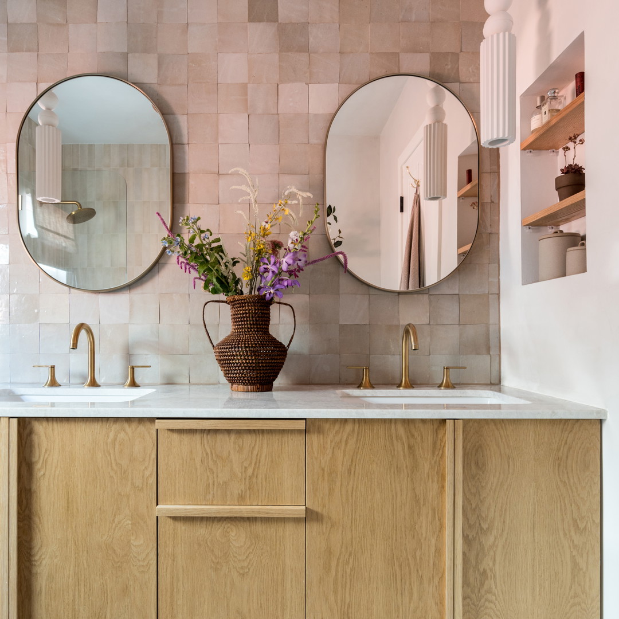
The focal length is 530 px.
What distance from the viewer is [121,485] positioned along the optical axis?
1.45 meters

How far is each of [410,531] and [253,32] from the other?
1.88 m

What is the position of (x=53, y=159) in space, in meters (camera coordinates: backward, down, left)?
(-2.05, -0.59, 1.00)

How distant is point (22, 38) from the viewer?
210cm

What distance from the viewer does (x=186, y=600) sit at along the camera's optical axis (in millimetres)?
1438

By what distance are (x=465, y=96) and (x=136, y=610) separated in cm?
210

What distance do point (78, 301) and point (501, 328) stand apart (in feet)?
5.48

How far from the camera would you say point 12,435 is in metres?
1.45

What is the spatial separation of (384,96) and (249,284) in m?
0.91

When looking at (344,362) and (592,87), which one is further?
(344,362)

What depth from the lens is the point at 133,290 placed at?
208cm

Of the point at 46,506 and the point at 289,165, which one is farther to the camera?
the point at 289,165

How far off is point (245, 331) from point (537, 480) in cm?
99

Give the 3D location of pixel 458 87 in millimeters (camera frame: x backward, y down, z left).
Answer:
(-2088, -877, -589)

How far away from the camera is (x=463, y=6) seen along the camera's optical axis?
208 centimetres

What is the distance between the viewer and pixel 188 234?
6.81 feet

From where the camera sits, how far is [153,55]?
2.09 metres

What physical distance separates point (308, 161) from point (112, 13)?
0.97 m

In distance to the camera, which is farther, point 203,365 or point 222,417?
point 203,365

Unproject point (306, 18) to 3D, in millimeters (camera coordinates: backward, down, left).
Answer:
(-2080, -1150, 10)

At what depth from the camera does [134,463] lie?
1.45m
